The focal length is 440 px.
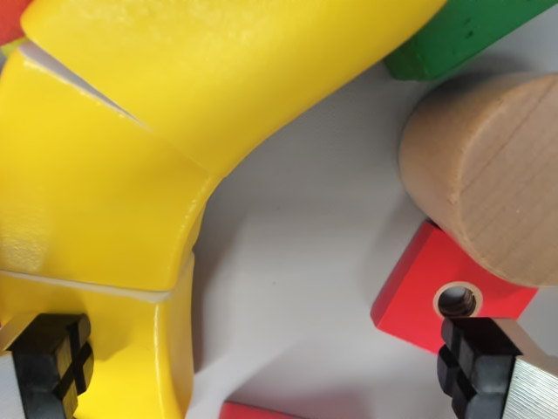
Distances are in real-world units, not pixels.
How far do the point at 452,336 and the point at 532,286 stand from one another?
2.5cm

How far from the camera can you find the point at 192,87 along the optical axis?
0.07 metres

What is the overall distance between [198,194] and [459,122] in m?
0.05

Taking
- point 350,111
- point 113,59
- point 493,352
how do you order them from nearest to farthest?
point 113,59, point 493,352, point 350,111

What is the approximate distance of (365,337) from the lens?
13.9 cm

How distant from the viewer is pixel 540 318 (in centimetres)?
13.7

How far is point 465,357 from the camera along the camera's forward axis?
0.10 meters

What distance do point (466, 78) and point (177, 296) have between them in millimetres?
93

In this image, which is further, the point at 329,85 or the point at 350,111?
the point at 350,111

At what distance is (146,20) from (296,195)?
0.223ft

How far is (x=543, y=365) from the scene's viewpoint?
88 mm

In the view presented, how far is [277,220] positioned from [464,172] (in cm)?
5.9

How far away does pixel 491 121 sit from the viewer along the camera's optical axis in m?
0.08

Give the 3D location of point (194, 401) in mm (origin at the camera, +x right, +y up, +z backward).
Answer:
(-30, -63, -146)

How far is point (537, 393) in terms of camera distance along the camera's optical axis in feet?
0.29

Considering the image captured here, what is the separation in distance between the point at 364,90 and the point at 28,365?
10.0 cm

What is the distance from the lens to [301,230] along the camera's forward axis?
130 mm

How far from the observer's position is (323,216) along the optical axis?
0.13 metres

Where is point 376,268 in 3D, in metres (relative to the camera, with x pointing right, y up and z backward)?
(0.027, -0.017, -0.133)

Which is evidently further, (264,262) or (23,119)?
(264,262)

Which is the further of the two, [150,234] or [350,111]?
[350,111]

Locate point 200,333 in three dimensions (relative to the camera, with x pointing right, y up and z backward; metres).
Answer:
(-0.027, -0.039, -0.139)

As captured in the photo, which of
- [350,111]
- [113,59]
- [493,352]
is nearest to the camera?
[113,59]
